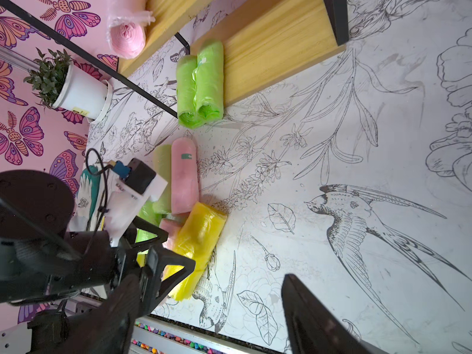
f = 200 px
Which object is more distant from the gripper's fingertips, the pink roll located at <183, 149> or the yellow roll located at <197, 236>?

The pink roll.

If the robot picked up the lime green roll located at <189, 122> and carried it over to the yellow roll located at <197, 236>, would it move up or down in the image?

Down.

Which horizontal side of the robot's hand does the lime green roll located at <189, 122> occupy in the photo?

Left.

